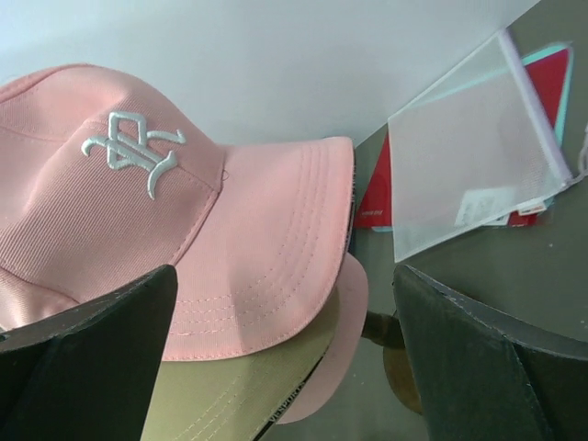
Query: How far away does the spot at [41, 383] sit from the point where this was shot?
Result: 2.7 in
Query: I want to know how far the spot at [186, 283] is from the camera.
Result: 7.2 in
Query: For the spot at [582, 111] and the spot at [172, 144], which is farther from the camera?
Result: the spot at [582, 111]
